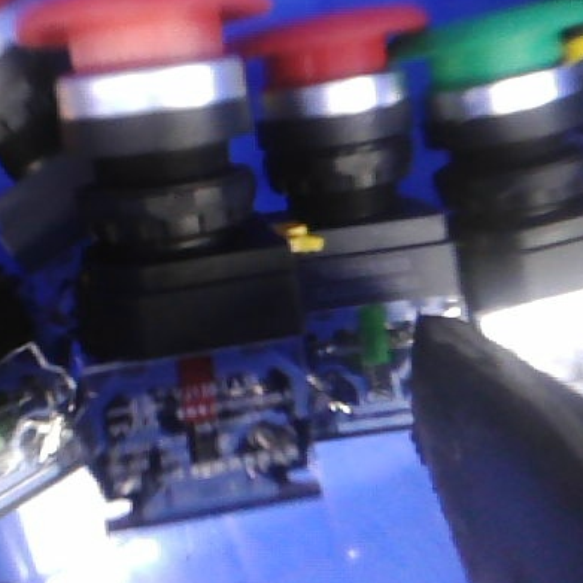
What's the straight-line gap from fingertip to the upright red mushroom-capped push button at 142,33 (inches)? Round it. Reply in plain English.
2 inches, roughly.
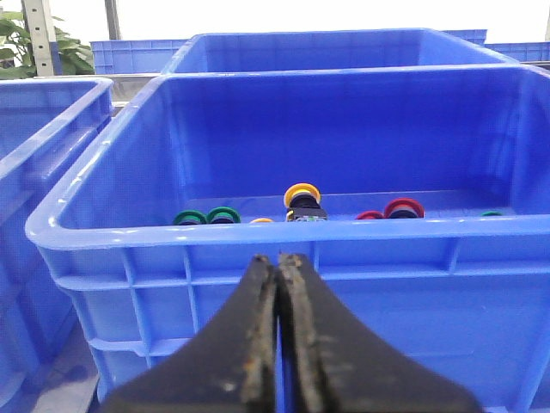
What's the straight-line gap from fingertip to the yellow button at 301,195 (inches)? Round it. Reply in plain English.
12 inches, roughly.
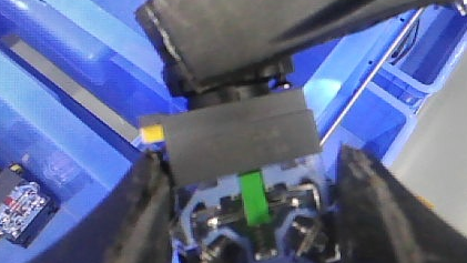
What's the straight-line gap from fingertip to the yellow button at 153,134 (inches)? Round it. Reply in plain English.
1 inch, roughly.
